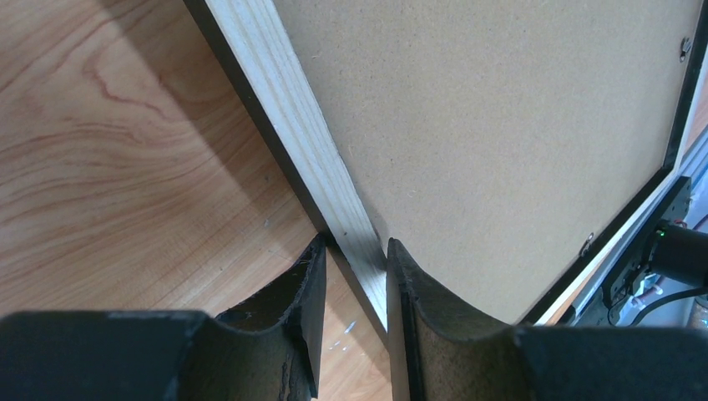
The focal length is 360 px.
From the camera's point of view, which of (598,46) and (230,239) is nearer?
(230,239)

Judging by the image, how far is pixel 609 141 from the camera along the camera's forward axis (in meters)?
0.26

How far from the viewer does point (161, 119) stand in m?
0.12

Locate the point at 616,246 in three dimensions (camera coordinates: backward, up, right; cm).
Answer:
(-39.4, -4.7, 28.2)

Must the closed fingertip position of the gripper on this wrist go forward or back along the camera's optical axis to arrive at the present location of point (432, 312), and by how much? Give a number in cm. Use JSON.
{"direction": "back", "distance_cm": 7.2}

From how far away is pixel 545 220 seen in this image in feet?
0.79

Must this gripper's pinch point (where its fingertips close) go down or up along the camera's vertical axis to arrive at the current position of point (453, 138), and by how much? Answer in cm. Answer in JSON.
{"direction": "up", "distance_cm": 4.6}

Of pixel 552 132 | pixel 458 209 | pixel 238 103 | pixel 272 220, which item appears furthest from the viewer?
pixel 552 132

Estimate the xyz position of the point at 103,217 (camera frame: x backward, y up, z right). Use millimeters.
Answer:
(-122, -5, -88)

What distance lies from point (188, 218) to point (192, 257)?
0.054 ft

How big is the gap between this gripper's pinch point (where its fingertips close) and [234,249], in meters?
0.05

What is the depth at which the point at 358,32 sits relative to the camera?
11.5 cm

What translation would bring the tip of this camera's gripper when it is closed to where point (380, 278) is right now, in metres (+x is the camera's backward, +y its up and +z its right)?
(-0.010, -0.016, 0.010)

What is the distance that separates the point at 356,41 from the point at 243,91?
4.5 cm

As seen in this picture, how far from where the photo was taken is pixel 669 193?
44.4 cm

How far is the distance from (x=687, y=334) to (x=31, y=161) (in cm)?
15.2

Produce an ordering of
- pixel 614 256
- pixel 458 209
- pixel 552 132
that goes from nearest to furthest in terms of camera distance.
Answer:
pixel 458 209 → pixel 552 132 → pixel 614 256

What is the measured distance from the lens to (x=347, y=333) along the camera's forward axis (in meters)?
0.20

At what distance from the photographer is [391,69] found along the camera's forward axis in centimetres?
12.8

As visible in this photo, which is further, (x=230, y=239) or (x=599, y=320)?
(x=599, y=320)

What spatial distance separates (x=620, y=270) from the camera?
40.5 centimetres

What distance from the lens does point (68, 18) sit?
10.4 centimetres

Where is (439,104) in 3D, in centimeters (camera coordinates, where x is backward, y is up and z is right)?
(-14.6, 4.0, 3.2)

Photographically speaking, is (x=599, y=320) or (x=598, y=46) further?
(x=599, y=320)

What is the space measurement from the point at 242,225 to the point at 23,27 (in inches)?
3.51

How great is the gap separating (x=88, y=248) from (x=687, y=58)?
40.6 cm

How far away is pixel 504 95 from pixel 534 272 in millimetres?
153
